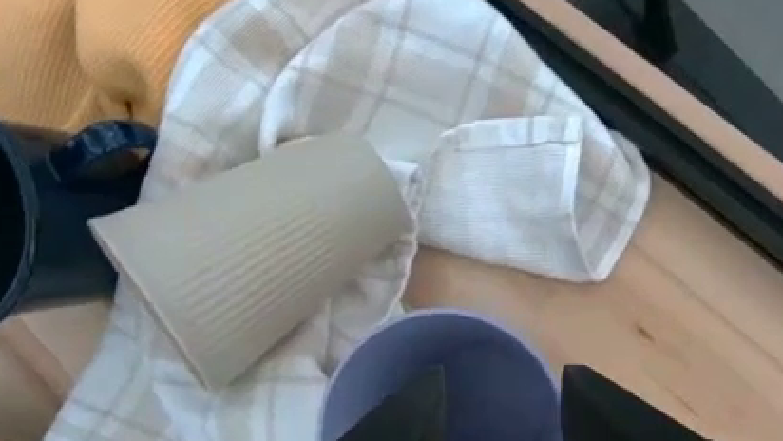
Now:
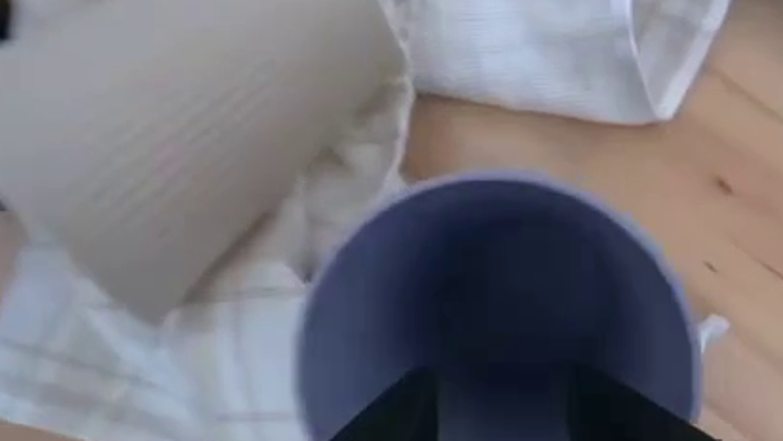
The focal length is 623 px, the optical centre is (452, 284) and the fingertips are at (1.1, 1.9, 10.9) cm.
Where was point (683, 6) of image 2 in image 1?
[613, 203]
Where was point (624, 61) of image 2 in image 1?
[567, 237]
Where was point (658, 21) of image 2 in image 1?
[595, 211]
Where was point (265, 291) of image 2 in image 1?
[294, 379]
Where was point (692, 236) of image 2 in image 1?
[619, 369]
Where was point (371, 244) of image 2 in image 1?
[376, 351]
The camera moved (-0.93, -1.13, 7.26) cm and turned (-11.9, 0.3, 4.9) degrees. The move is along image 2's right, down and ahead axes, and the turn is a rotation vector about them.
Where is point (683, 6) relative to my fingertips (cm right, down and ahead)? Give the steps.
Match in image 1: (613, 203)
Lens distortion: small
Corrected for the turn = (613, 203) rotated by (11.9, -0.3, -4.9) degrees = (604, 52)
Shift in x = 604 - 683 = -79 px
Pixels from centre = 604 - 452 = 152 px
Depth = (focal length * move right - pixels from centre * move ahead) / shift = (623 * (-0.93) - 152 * 7.26) / (-79) = (-579.39 - 1103.52) / (-79) = -1682.91 / (-79) = 21.3 cm
Right of the camera = (x - centre x) * depth / focal length = (683 - 452) * 21.3 / 623 = 7.9 cm
Down from the camera = (y - centre y) * depth / focal length = (6 - 284) * 21.3 / 623 = -9.5 cm
Offset = (right, down, depth) - fingertips = (7.9, -9.5, 21.3) - (1.1, 1.9, 10.9) = (6.8, -11.4, 10.4) cm
Is that point where the fingertips would close? no
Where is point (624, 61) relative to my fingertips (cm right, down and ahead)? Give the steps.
Match in image 1: (567, 237)
Lens distortion: small
Corrected for the turn = (567, 237) rotated by (11.9, -0.3, -4.9) degrees = (558, 93)
Shift in x = 558 - 624 = -66 px
Pixels from centre = 558 - 452 = 106 px
Depth = (focal length * move right - pixels from centre * move ahead) / shift = (623 * (-0.93) - 106 * 7.26) / (-66) = (-579.39 - 769.56) / (-66) = -1348.95 / (-66) = 20.4 cm
Right of the camera = (x - centre x) * depth / focal length = (624 - 452) * 20.4 / 623 = 5.6 cm
Down from the camera = (y - centre y) * depth / focal length = (61 - 284) * 20.4 / 623 = -7.3 cm
Offset = (right, down, depth) - fingertips = (5.6, -7.3, 20.4) - (1.1, 1.9, 10.9) = (4.5, -9.2, 9.5) cm
Is that point where the fingertips would close? no
